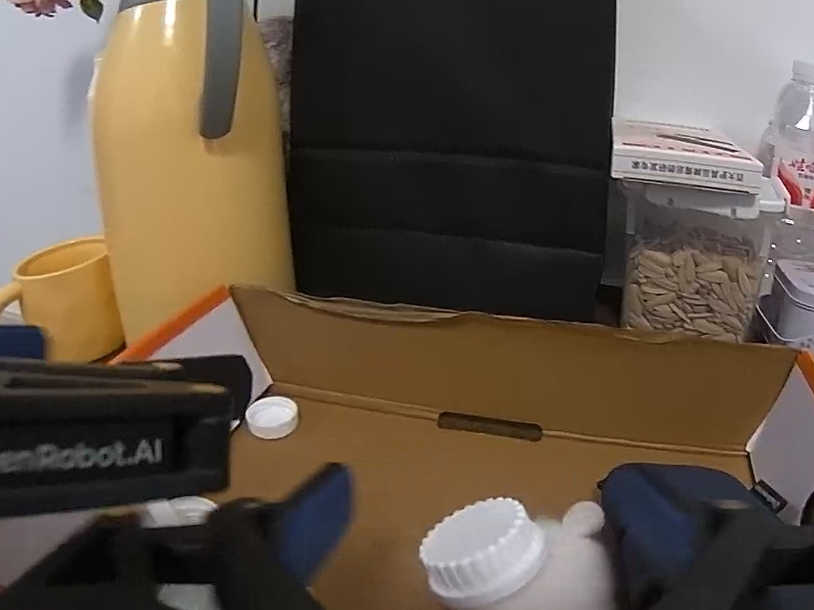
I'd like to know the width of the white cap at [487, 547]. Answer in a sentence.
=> The physical width of the white cap at [487, 547] comes out to 0.039 meters.
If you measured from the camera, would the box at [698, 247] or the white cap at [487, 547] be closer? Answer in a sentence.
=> Between the box at [698, 247] and the white cap at [487, 547], the one that comes first in depth is the white cap.
